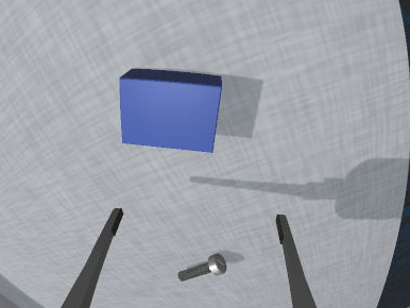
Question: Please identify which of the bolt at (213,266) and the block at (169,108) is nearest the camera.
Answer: block

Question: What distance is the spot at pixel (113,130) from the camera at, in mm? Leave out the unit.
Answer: 149

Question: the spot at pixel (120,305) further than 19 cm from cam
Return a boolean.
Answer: true

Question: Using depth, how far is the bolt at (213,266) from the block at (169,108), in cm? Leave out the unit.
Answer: 14.0

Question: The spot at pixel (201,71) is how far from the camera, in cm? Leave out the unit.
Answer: 12.9

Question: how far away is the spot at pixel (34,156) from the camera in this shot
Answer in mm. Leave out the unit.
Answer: 163

